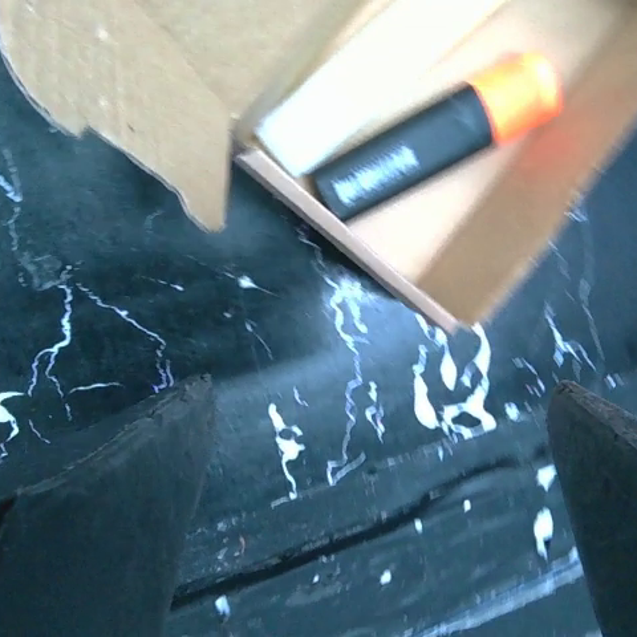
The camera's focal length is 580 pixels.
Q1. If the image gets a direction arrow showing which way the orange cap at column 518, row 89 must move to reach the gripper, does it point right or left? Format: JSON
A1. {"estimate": "left"}

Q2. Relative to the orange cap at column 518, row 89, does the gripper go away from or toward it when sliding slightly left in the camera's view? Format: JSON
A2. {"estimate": "away from"}

